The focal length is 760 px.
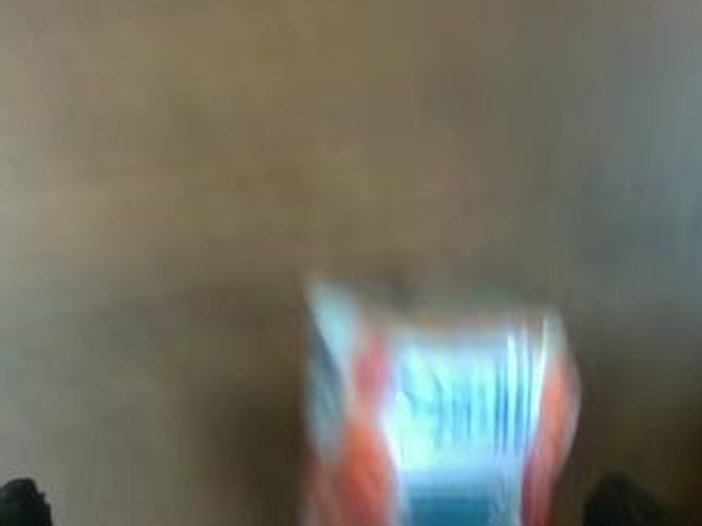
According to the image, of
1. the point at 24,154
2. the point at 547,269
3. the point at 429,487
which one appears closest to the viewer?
the point at 429,487

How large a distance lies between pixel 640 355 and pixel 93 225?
110mm

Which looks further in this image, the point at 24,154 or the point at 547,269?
the point at 547,269

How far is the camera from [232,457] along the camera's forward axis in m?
0.141

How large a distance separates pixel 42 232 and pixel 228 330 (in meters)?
0.037

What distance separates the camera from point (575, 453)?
0.507ft

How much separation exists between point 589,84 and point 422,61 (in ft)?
0.110

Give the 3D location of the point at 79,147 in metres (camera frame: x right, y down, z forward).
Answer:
(-0.047, -0.020, 0.129)

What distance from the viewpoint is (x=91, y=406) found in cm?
13.5

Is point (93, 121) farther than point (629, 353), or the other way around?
point (629, 353)

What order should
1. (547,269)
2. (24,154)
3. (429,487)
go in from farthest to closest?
(547,269), (24,154), (429,487)

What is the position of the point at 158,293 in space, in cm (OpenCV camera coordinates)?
(-3.5, 0.5, 13.5)

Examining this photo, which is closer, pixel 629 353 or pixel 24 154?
pixel 24 154

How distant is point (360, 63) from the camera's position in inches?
5.38

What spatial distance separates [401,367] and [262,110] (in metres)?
0.064

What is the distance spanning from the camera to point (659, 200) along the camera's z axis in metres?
0.151

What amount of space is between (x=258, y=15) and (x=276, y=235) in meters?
0.039

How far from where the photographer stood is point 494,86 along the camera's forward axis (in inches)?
5.59

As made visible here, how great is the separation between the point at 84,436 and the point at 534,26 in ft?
0.370

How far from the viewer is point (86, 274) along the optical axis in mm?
132

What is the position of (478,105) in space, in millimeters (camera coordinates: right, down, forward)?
(24, -30, 142)

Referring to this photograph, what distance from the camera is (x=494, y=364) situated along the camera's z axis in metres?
0.090

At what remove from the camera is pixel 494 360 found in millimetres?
90
